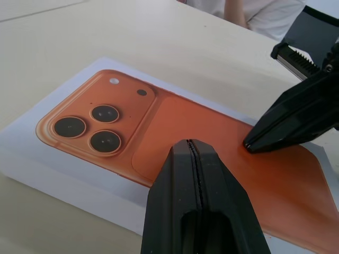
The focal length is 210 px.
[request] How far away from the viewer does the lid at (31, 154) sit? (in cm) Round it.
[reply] Close to 10 cm.
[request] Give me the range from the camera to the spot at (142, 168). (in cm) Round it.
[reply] Around 10 cm.
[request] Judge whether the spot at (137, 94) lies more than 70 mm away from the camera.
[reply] Yes.
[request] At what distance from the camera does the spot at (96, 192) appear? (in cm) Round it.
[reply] 10 cm.
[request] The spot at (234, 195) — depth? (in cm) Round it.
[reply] Estimated at 6 cm.
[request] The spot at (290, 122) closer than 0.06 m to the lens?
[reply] No.
